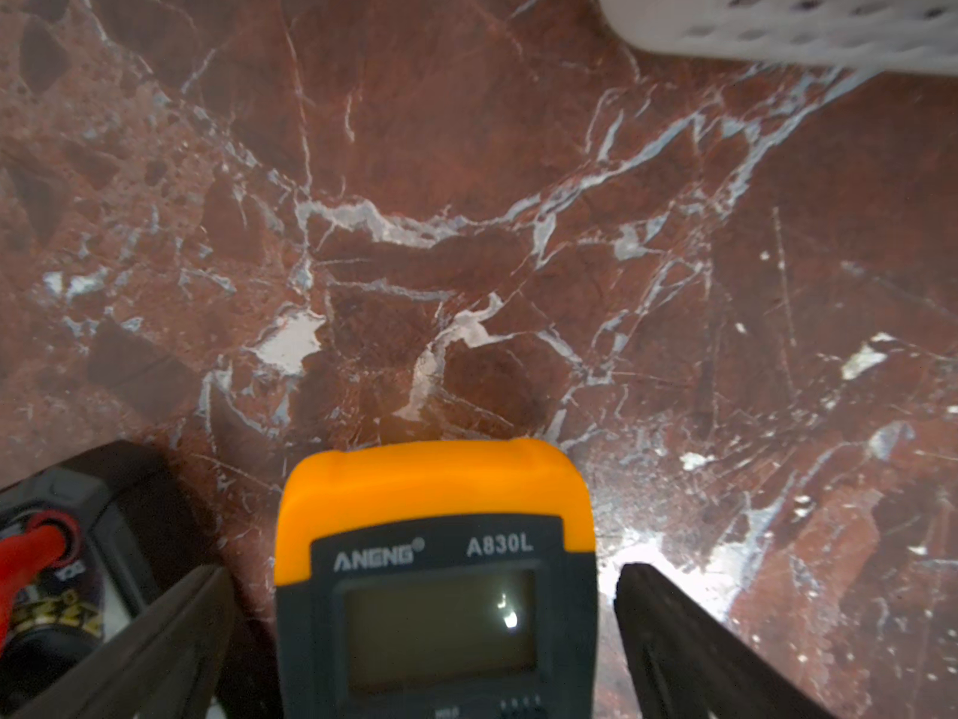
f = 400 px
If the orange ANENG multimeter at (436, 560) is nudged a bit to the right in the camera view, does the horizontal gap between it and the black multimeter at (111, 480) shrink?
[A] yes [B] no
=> [B] no
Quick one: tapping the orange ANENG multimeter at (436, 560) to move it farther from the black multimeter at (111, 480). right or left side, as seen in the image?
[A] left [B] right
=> [A] left
